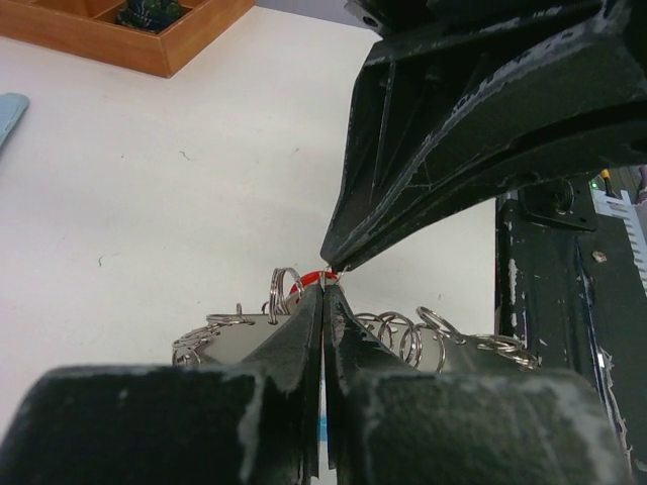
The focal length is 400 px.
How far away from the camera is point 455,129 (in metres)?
0.103

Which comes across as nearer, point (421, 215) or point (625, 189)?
point (421, 215)

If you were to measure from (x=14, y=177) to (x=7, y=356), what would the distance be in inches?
7.02

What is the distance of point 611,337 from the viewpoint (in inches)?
11.72

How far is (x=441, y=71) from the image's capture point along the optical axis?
0.398 feet

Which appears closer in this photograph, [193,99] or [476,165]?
[476,165]

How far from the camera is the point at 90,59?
48.0cm

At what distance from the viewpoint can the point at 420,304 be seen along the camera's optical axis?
30.6cm

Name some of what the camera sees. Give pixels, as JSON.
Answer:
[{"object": "keyring", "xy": [404, 338]}, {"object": "red-tagged key", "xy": [315, 276]}]

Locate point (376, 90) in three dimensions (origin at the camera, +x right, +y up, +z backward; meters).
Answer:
(0.018, 0.058, -0.151)

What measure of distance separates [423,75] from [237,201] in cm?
25.3

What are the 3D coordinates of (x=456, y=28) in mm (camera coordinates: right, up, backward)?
(33, 56, -103)

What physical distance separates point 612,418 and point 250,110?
16.73 inches

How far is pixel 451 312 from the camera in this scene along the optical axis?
30.4 cm

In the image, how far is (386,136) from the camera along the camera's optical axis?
13.7 cm

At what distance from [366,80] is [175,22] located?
0.411 m

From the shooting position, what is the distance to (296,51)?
54.0cm
